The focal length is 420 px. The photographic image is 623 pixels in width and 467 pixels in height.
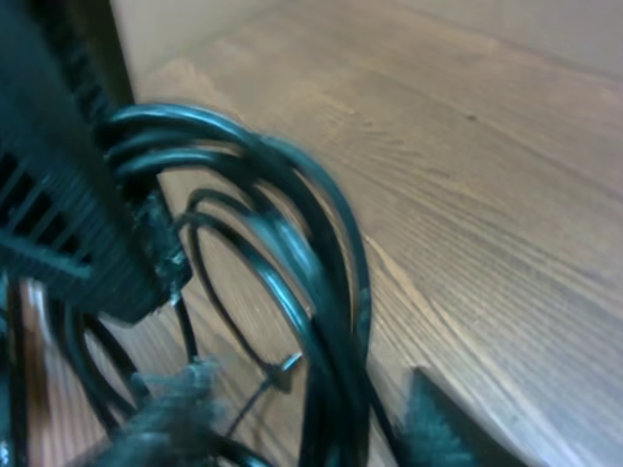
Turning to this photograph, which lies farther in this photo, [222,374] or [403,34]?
[403,34]

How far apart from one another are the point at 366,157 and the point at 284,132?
140 mm

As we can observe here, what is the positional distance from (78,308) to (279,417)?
0.912 feet

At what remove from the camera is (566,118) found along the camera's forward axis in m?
0.483

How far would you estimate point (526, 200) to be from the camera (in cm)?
41.9

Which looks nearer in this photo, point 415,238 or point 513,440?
point 513,440

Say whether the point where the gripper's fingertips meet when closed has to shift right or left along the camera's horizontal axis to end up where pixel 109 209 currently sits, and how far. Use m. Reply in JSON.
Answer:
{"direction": "left", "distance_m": 0.041}

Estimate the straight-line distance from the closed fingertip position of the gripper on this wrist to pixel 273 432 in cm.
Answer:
26.8

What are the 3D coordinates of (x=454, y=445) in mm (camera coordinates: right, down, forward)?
(21, 31, 61)

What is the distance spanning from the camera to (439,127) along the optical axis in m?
0.524

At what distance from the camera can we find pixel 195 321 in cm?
42.0

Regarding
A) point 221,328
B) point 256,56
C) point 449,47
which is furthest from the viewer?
point 256,56

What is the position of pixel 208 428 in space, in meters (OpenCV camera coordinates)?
(-0.018, 0.035, 0.075)

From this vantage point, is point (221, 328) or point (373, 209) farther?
point (373, 209)

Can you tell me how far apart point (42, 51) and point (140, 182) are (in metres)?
0.030

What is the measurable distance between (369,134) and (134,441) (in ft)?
1.717

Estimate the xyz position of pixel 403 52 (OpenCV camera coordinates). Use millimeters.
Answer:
(147, -290, 668)

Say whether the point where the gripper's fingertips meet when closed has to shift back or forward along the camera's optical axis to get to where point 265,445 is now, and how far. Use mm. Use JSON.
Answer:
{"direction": "forward", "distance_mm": 232}

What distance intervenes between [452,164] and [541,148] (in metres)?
0.098

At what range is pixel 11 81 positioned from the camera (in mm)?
72

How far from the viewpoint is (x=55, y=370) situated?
41.7 centimetres

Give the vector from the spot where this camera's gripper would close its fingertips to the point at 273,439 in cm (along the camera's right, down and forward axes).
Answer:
(-3.1, 12.6, 23.3)

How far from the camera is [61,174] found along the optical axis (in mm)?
80

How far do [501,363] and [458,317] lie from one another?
0.163 ft

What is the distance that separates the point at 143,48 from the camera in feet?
2.764

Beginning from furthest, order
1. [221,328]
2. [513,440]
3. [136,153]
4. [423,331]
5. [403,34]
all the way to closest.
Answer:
1. [403,34]
2. [221,328]
3. [423,331]
4. [513,440]
5. [136,153]

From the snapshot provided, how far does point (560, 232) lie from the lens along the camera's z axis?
0.386 metres
